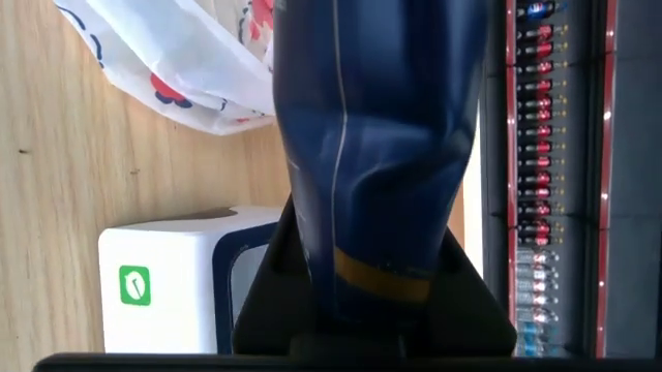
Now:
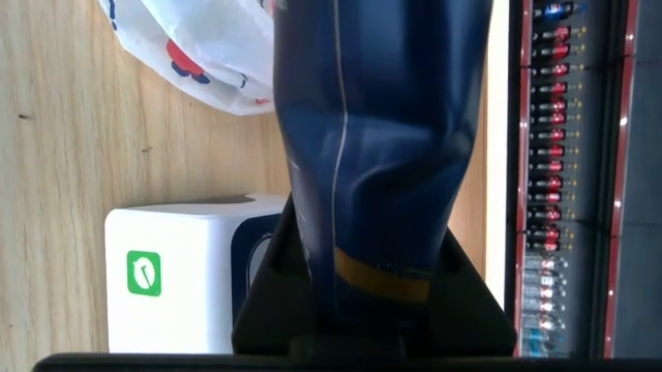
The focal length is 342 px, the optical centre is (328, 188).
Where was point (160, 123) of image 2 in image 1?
[147, 147]
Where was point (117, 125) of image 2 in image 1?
[107, 152]
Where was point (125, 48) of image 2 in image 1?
[112, 82]
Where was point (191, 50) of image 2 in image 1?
[173, 80]
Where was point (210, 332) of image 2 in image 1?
[200, 336]
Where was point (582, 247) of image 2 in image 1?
[573, 240]
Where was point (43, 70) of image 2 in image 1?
[39, 109]
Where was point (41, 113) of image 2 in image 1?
[38, 147]
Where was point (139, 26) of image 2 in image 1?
[123, 64]
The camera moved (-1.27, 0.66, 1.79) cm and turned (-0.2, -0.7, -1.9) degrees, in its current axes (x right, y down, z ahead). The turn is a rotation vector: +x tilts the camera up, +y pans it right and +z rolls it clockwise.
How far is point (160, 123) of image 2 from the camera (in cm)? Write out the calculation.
In image 1: (147, 147)
Lens distortion: small
With the camera's turn undone = (147, 147) rotated by (0.2, 0.7, 1.9) degrees = (154, 140)
Parallax in y = 140 - 123 = 17 px
Pixels from centre = 140 - 188 = -48 px
Depth = (focal length × move down - pixels from centre × move ahead) / parallax = (342 × 0.66 - (-48) × 1.79) / 17 = (225.72 - (-85.92)) / 17 = 311.64 / 17 = 18.3 cm
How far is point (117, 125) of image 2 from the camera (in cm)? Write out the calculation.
In image 1: (107, 152)
Lens distortion: small
With the camera's turn undone = (107, 152) rotated by (0.2, 0.7, 1.9) degrees = (114, 144)
Parallax in y = 144 - 125 = 19 px
Pixels from centre = 144 - 188 = -44 px
Depth = (focal length × move down - pixels from centre × move ahead) / parallax = (342 × 0.66 - (-44) × 1.79) / 19 = (225.72 - (-78.76)) / 19 = 304.48 / 19 = 16.0 cm
